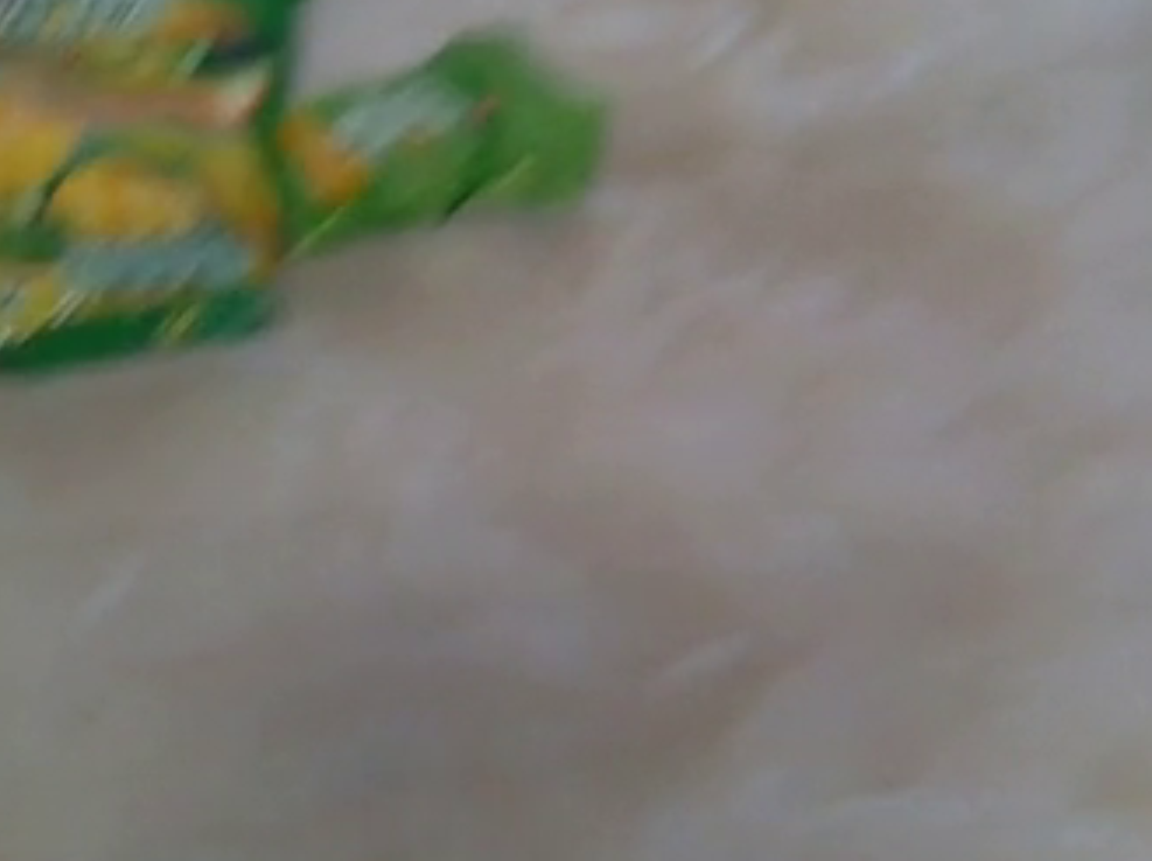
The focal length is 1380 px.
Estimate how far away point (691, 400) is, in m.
0.283
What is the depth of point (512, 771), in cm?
24.4
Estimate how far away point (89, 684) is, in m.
0.263
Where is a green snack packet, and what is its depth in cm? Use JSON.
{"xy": [481, 127], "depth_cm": 31.1}
